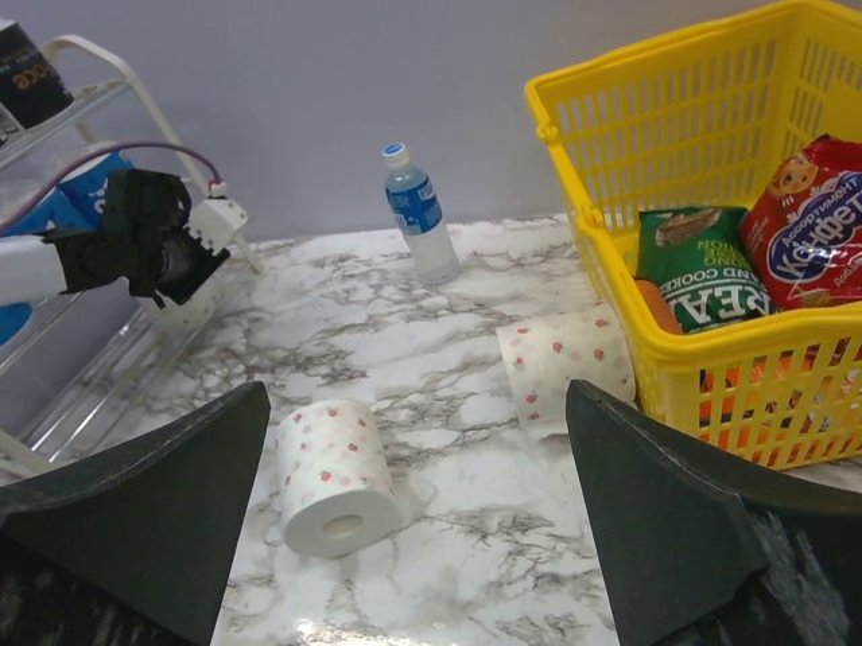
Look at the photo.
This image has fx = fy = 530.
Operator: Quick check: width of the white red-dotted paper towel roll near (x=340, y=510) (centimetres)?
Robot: 10.1 cm
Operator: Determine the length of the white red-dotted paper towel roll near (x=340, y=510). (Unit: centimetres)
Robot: 15.0 cm
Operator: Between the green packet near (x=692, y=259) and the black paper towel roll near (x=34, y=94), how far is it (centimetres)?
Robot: 81.0 cm
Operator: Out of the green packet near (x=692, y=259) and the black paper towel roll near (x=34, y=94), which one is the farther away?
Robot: the black paper towel roll
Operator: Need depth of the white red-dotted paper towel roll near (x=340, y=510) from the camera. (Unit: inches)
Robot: 18.8 in
